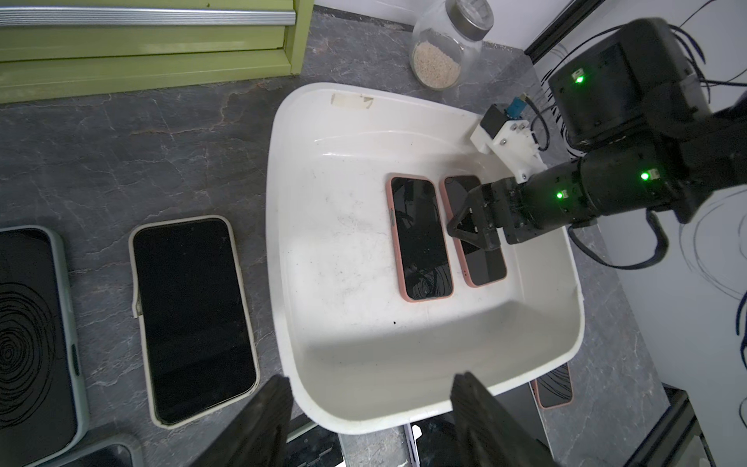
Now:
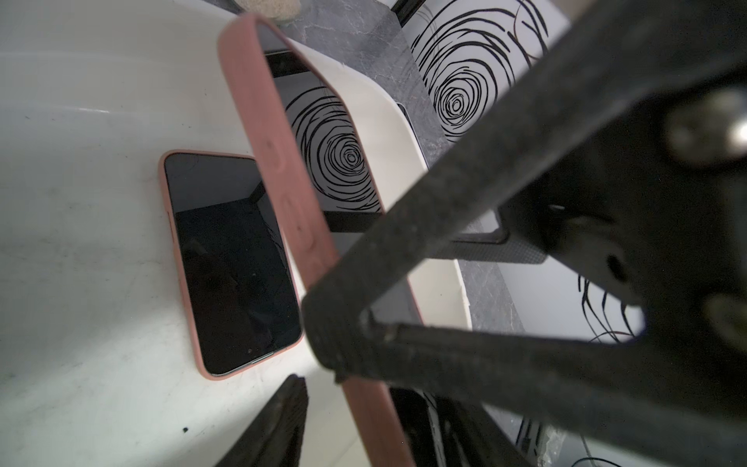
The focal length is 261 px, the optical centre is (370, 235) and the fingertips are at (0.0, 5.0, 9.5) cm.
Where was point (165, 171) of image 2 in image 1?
[391, 186]
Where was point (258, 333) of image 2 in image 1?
[429, 284]
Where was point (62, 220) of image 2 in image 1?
[353, 208]
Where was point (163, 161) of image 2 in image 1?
[390, 181]
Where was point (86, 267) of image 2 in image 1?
[361, 231]
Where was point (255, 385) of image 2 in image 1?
[424, 314]
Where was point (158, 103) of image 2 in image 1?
[391, 151]
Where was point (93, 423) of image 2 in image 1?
[363, 303]
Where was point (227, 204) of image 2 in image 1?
[416, 210]
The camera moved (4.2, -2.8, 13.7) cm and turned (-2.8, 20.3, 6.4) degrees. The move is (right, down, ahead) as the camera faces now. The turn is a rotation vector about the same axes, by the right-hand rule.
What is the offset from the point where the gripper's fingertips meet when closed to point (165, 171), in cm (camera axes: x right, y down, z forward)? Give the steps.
Match in image 1: (391, 186)
Lens distortion: small
With the camera's turn undone = (391, 186) rotated by (2.8, -20.3, -6.4) degrees = (290, 174)
Shift in x = 290 - 165 = 125 px
Pixels from centre = 290 - 370 = -80 px
Depth = (focal length * move right - pixels from centre * move ahead) / shift = (261 * 4.2 - (-80) * 13.7) / 125 = (1096.2 - (-1096)) / 125 = 2192.2 / 125 = 17.5 cm
Right of the camera ≈ -13.7 cm
Down from the camera ≈ -4.1 cm
From the fingertips = (right, down, depth) - fingertips = (-13.7, -4.1, 17.5) - (0.0, 5.0, 9.5) = (-13.7, -9.1, 8.0) cm
Would closing now pinch that exact spot? no
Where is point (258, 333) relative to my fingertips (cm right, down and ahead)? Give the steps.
Match in image 1: (429, 284)
Lens distortion: small
With the camera's turn undone = (429, 284) rotated by (2.8, -20.3, -6.4) degrees = (340, 268)
Shift in x = 340 - 258 = 82 px
Pixels from centre = 340 - 370 = -30 px
Depth = (focal length * move right - pixels from centre * move ahead) / shift = (261 * 4.2 - (-30) * 13.7) / 82 = (1096.2 - (-411)) / 82 = 1507.2 / 82 = 18.4 cm
Right of the camera ≈ -7.9 cm
Down from the camera ≈ 6.4 cm
From the fingertips = (right, down, depth) - fingertips = (-7.9, 6.4, 18.4) - (0.0, 5.0, 9.5) = (-7.9, 1.4, 8.9) cm
Would closing now pinch that exact spot? no
